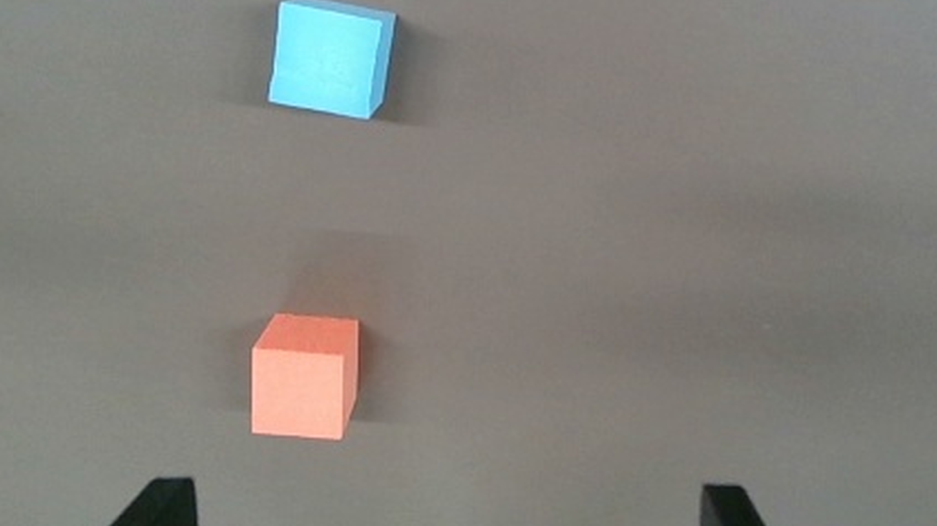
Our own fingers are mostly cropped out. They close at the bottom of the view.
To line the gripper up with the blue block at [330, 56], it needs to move 0.09m left.
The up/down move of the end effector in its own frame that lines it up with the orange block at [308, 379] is 0.11m down.
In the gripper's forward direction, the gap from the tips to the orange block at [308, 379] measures 0.39m.
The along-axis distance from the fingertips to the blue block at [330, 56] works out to 0.36m.
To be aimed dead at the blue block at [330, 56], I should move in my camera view up.
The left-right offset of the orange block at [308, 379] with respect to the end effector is 0.12m left.
